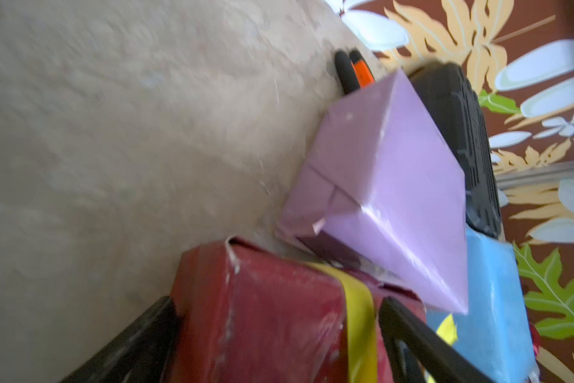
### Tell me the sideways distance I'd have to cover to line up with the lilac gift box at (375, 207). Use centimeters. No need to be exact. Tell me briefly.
From here, 5 cm to the right.

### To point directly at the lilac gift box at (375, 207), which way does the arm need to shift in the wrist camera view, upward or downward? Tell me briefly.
Move the hand up.

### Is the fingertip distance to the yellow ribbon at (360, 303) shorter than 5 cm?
yes

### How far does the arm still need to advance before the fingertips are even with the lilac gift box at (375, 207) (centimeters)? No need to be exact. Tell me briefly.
3 cm more.

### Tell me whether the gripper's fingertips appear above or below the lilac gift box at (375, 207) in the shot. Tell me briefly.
In the shot, the gripper's fingertips are below the lilac gift box at (375, 207).

